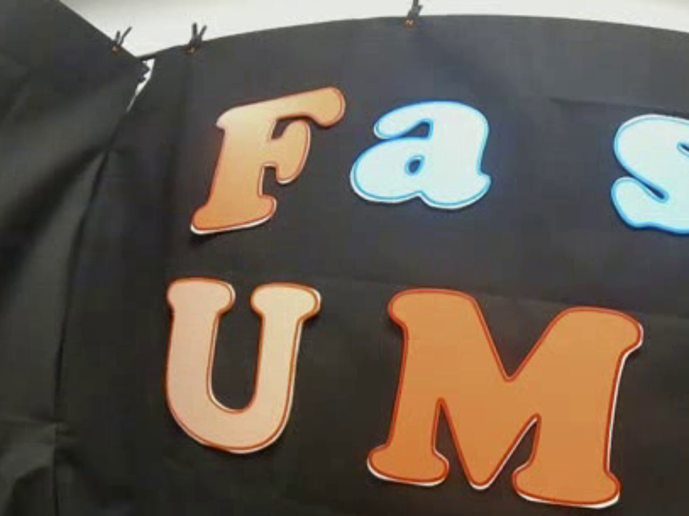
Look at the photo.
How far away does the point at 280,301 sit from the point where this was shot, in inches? Roughly 34.7 in.
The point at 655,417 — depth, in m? About 0.623 m.
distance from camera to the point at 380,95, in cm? Close to 97.2 cm.
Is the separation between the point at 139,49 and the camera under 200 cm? Yes.
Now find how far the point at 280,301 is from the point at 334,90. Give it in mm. My estimate is 464 mm.
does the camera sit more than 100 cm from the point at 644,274 No.
